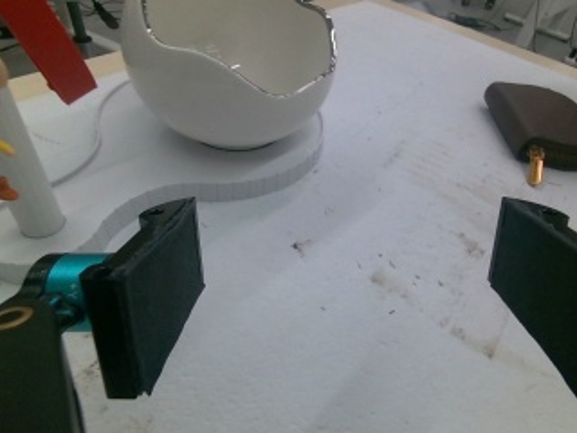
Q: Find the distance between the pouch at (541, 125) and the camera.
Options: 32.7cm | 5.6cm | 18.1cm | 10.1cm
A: 32.7cm
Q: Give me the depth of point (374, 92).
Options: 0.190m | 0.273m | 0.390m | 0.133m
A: 0.390m
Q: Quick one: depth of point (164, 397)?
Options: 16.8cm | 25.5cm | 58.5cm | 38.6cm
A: 16.8cm
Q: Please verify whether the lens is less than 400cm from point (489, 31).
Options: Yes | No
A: Yes
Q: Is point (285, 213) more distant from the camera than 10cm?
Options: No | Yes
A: Yes
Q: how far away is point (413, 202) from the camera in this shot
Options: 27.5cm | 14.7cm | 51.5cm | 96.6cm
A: 27.5cm
